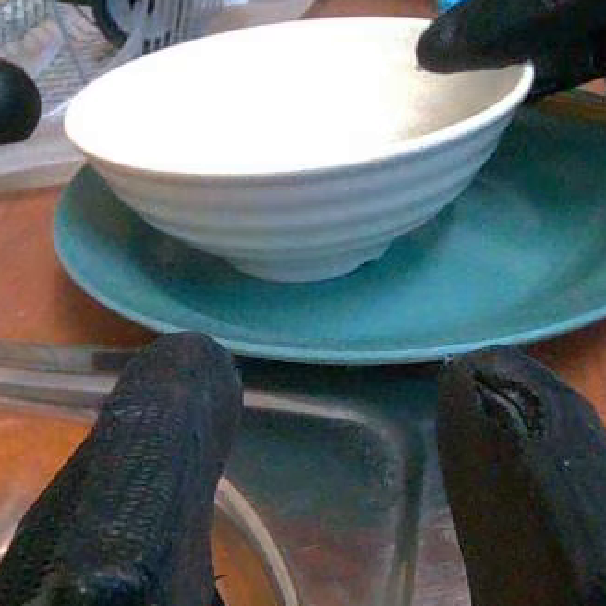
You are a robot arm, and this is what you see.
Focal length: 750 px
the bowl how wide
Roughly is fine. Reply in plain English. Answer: Edge to edge, the bowl spans 123 mm.
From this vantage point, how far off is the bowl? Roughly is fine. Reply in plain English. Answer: The camera is separated from the bowl by 309 mm.
